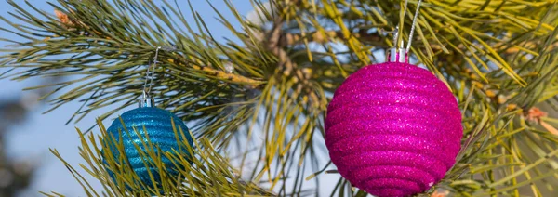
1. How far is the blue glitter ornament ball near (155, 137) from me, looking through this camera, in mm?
706
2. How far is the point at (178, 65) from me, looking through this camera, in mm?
802
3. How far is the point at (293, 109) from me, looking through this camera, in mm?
876
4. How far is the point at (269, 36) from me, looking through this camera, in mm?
888
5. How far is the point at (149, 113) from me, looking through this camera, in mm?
717
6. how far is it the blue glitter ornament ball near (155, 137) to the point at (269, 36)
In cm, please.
21.0
